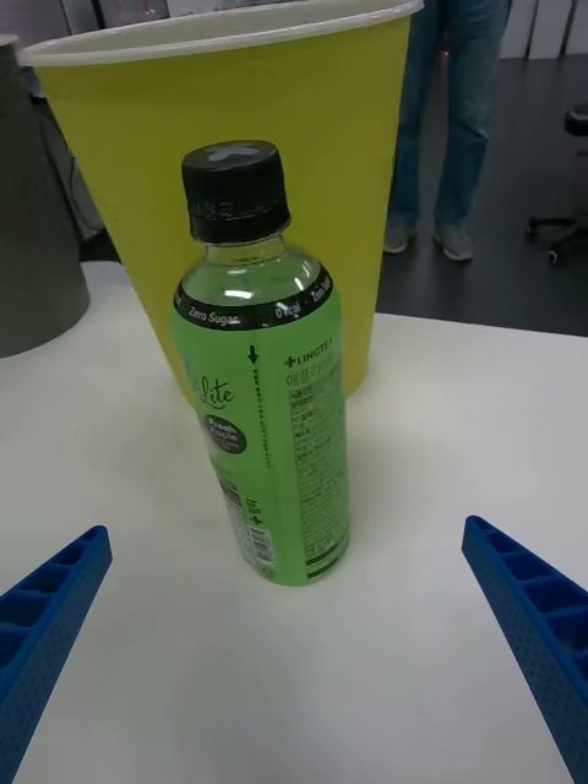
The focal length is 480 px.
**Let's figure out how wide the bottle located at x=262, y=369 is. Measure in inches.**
Probably around 2.2 in.

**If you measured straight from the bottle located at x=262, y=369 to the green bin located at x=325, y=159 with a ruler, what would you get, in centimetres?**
I'd say 12.6 cm.

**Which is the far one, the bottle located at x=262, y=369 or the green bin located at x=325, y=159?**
I'd go with the green bin.

